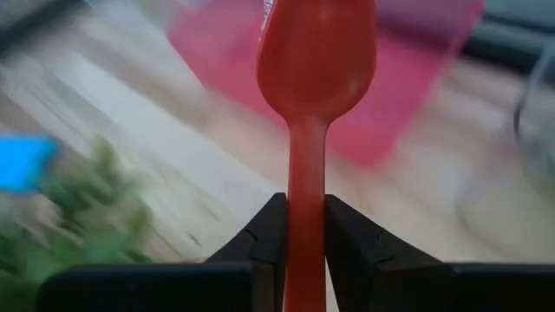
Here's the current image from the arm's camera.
In this image, is the spot at pixel 436,140 over 20 cm away from the camera?
yes

I need the actual distance from the spot at pixel 173,176 to the red brush at pixel 310,113, not the on-screen one.
Straight-line distance, the spot at pixel 173,176 to the red brush at pixel 310,113: 20 cm.

From this vantage point, how far off is the spot at pixel 502,237?
The spot at pixel 502,237 lies at roughly 19 cm from the camera.

If you measured from the camera, would the spot at pixel 351,73 or the spot at pixel 173,176 be closer?
Between the spot at pixel 351,73 and the spot at pixel 173,176, the one more in the foreground is the spot at pixel 351,73.

